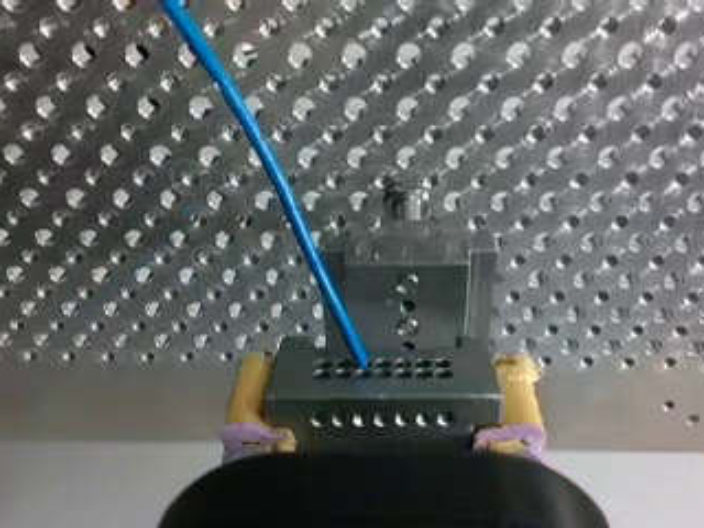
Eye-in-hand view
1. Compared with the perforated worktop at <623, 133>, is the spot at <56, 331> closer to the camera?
No.
